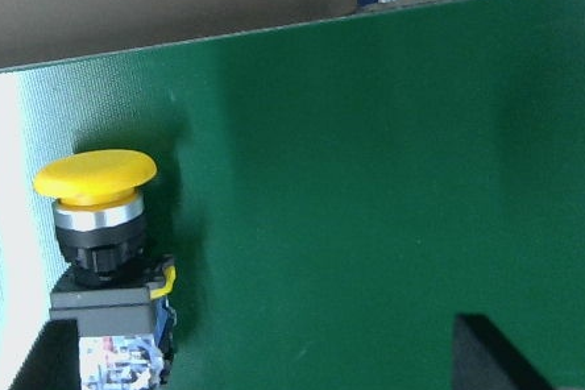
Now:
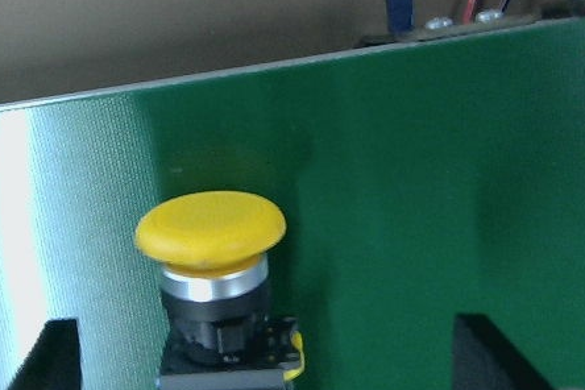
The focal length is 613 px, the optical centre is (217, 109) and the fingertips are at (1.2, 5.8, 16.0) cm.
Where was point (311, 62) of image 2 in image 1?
[281, 29]
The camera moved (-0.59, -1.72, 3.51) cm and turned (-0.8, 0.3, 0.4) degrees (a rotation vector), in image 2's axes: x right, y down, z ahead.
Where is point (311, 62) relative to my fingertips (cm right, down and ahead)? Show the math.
In image 1: (281, 29)
Lens distortion: small
Corrected for the turn = (281, 29) rotated by (0.8, -0.3, -0.4) degrees = (277, 20)
Shift in y = 20 − 62 = -42 px
Pixels from centre = 20 − 109 = -89 px
Depth = (focal length × move down − pixels from centre × move ahead) / shift = (613 × (-1.72) − (-89) × 3.51) / (-42) = (-1054.36 − (-312.39)) / (-42) = -741.97 / (-42) = 17.7 cm
Right of the camera = (x − centre x) × depth / focal length = (311 − 217) × 17.7 / 613 = 2.7 cm
Down from the camera = (y − centre y) × depth / focal length = (62 − 109) × 17.7 / 613 = -1.4 cm
Offset = (right, down, depth) − fingertips = (2.7, -1.4, 17.7) − (1.2, 5.8, 16.0) = (1.5, -7.2, 1.7) cm
If I closed now, would that point be between the fingertips? no
